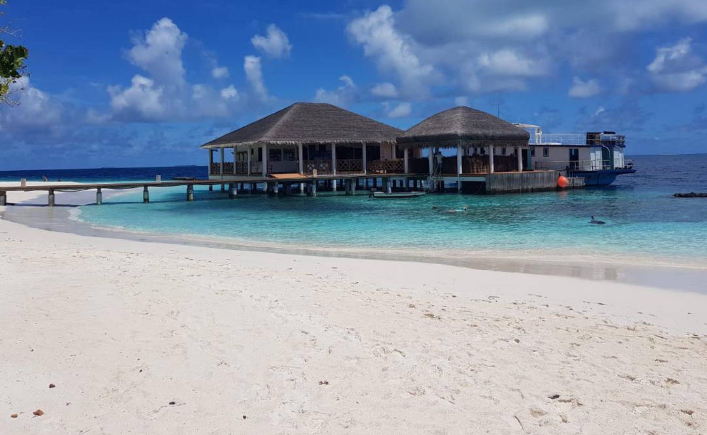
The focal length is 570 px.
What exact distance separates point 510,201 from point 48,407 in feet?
87.4

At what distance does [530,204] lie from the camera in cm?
2652

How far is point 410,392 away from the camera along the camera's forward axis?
13.5ft

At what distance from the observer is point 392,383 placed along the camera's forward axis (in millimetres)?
4280

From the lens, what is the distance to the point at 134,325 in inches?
221

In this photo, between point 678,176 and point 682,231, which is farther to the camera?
point 678,176

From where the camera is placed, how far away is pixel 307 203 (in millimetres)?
29149

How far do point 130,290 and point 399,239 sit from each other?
9605mm

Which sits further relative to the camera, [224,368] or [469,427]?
[224,368]

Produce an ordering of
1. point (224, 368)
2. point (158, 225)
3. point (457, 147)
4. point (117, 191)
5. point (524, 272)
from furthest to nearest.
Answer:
point (117, 191) → point (457, 147) → point (158, 225) → point (524, 272) → point (224, 368)

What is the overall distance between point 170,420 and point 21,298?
156 inches

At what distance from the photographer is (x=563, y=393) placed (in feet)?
13.4

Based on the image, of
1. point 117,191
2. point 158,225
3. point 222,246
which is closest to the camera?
point 222,246

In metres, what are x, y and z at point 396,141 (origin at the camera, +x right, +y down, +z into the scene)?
(2.63, -4.62, 34.77)

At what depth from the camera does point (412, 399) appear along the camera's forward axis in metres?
4.00

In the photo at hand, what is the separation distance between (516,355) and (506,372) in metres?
0.44

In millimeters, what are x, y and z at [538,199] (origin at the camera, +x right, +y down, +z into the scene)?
(9477, -909, 28980)

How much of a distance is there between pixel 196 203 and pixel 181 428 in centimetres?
2854

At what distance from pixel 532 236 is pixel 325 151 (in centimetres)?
2279

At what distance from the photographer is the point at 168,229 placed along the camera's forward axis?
19.2 m

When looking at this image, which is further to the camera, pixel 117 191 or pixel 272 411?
pixel 117 191

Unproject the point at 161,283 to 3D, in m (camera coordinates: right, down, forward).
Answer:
(-2.57, 0.88, 7.77)

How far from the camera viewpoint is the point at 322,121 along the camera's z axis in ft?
118
